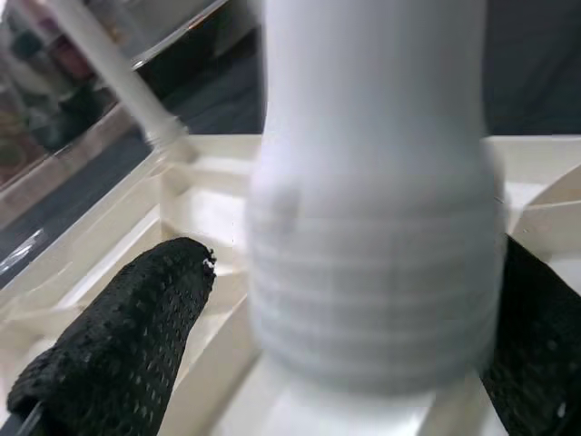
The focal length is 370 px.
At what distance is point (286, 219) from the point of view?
0.213 ft

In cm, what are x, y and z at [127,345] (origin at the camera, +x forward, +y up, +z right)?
(6.1, -2.1, -2.7)

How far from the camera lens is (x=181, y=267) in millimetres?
83

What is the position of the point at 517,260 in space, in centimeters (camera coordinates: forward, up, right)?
(7.0, -0.8, 4.3)

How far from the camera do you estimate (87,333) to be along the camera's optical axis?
2.33 inches

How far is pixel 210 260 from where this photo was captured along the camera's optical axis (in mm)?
99

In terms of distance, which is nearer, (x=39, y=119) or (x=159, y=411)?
(x=159, y=411)

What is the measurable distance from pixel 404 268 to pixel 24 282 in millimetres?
484

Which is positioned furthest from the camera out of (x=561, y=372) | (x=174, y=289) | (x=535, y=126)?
(x=535, y=126)

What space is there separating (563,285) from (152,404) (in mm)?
77

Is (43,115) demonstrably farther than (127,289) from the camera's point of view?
Yes

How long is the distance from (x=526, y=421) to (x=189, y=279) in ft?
0.233

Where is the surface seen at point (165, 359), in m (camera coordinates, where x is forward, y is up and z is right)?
(0.071, -0.027, -0.024)

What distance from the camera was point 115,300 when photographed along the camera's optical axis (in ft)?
0.216

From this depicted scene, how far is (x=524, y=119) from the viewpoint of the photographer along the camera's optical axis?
0.258 metres

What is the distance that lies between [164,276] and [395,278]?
0.150ft

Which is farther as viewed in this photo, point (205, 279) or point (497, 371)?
point (205, 279)

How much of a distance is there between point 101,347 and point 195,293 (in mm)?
31

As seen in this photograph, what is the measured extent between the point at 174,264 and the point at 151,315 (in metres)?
0.016

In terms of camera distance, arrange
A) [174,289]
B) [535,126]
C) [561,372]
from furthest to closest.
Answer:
[535,126] > [174,289] > [561,372]

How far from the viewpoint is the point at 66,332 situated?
0.200 ft

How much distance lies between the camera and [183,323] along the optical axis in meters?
0.081

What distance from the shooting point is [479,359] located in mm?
69
